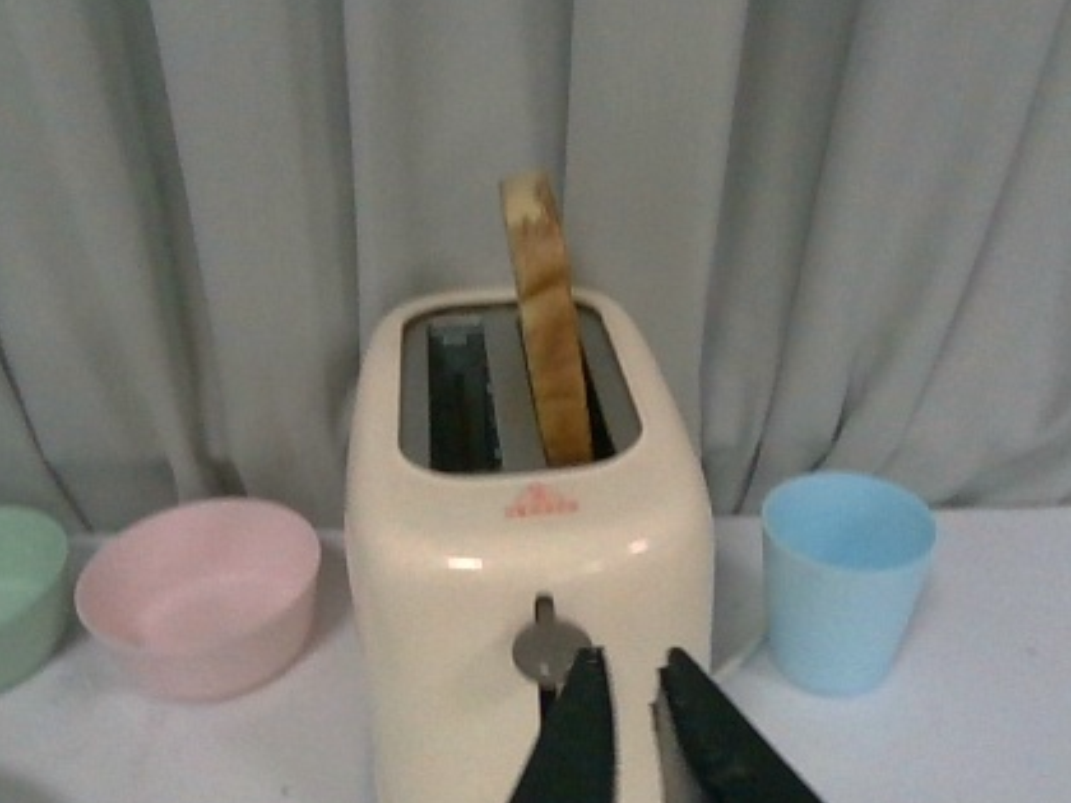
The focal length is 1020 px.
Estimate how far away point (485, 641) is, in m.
0.32
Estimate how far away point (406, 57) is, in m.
0.41
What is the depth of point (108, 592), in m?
0.51
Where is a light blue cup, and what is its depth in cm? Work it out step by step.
Pixel: (847, 536)
Opposite edges: (849, 472), (849, 694)
Span in pixels = 694 - 472 = 222 px
Real span ≈ 10.3 cm
Depth = focal length × real span / span in pixels = 1020 × 10.3 / 222 = 47.3 cm
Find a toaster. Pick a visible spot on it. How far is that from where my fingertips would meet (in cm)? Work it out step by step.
Where the fingertips would meet: pixel (586, 668), depth ≈ 10.0 cm
Toaster: pixel (480, 544), depth ≈ 31.8 cm
Ahead = object depth - fingertip depth = 31.8 - 10.0 = 21.8 cm
Right of the fingertips ≈ -1.6 cm
Down from the fingertips ≈ 1.0 cm
Distance = √(ahead² + right² + down²) = √(21.8² + (-1.6)² + 1.0²) = 21.9 cm
